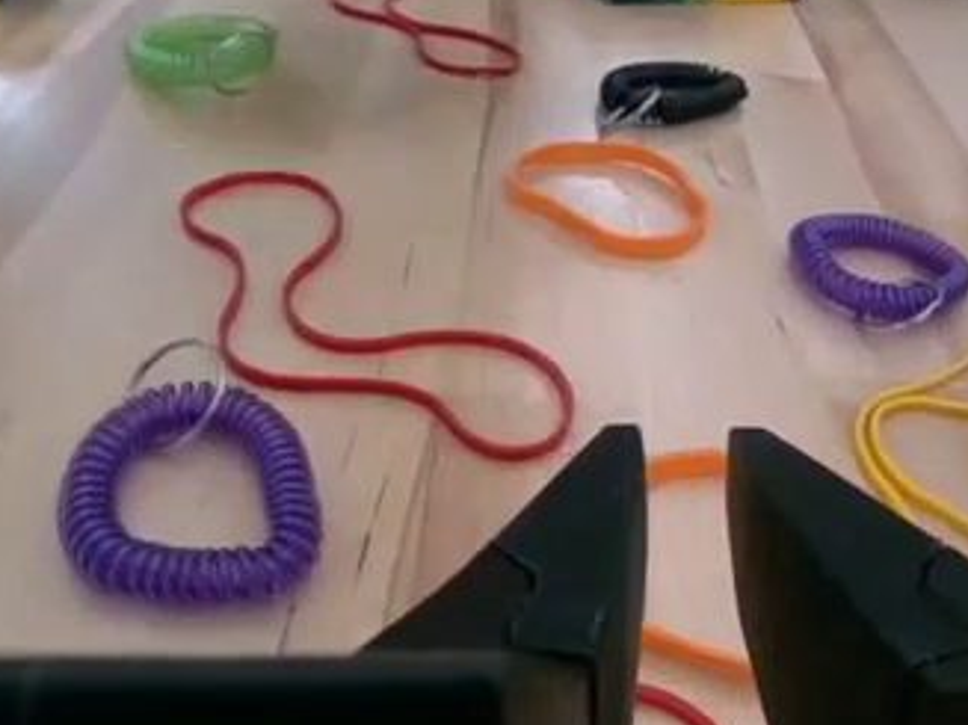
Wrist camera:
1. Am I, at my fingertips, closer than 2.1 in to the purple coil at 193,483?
no
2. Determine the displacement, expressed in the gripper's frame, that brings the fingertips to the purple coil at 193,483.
left: 3.6 in, then down: 1.6 in, then forward: 2.7 in
